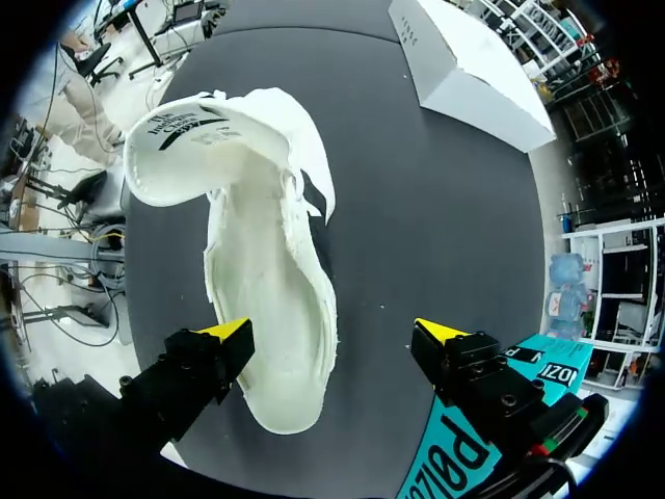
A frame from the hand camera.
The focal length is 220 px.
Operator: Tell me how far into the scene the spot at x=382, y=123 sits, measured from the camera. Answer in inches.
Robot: 9.8 inches
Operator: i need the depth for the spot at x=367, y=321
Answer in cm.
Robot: 22.4 centimeters
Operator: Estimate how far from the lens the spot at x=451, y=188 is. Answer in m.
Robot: 0.257 meters
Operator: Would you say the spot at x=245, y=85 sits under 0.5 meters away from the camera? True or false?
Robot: True
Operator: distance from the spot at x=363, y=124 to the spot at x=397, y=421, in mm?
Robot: 396 millimeters
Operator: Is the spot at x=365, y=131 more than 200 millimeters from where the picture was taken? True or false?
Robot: True
